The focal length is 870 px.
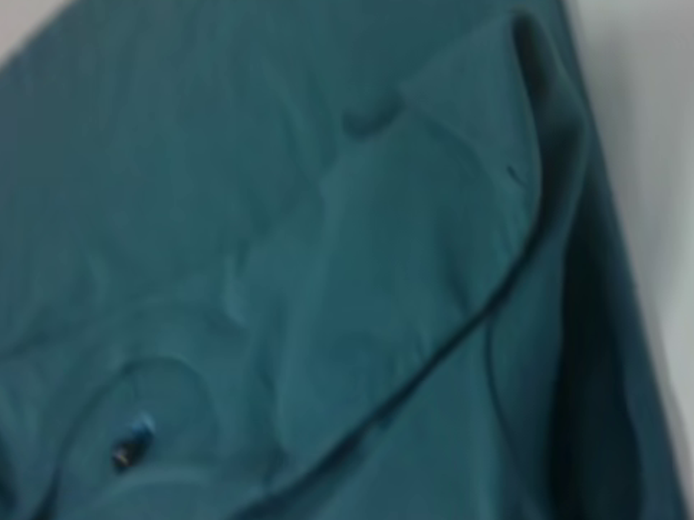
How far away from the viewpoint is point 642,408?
0.787 feet

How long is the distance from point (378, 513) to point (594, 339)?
8.2 cm

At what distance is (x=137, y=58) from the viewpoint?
0.48 metres

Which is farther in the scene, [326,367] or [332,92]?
[332,92]

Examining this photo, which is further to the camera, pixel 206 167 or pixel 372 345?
pixel 206 167

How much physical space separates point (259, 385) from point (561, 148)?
0.17m

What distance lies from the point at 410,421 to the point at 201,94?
230mm

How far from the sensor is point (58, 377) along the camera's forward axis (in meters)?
0.45

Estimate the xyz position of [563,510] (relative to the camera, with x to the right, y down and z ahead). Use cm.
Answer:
(6.1, 7.1, 24.7)

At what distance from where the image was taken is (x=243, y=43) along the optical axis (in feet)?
1.36

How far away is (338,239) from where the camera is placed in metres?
0.30

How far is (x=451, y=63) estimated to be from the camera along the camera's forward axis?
0.25 m

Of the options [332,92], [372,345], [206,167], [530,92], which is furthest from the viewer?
[206,167]

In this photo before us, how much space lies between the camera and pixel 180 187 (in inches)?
16.63

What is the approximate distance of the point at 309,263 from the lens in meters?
0.35

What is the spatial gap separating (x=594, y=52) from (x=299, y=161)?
13.3cm

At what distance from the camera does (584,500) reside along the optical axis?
0.24 metres

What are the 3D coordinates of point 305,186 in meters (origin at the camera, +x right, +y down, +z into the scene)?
(-0.017, -0.031, 0.362)

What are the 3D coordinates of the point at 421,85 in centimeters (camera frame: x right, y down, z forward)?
(2.2, -5.2, 25.9)

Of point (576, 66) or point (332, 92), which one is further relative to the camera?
point (332, 92)

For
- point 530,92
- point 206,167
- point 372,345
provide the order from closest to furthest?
1. point 530,92
2. point 372,345
3. point 206,167

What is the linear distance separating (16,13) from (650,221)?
19.25 inches

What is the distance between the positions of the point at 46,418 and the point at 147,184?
0.13m
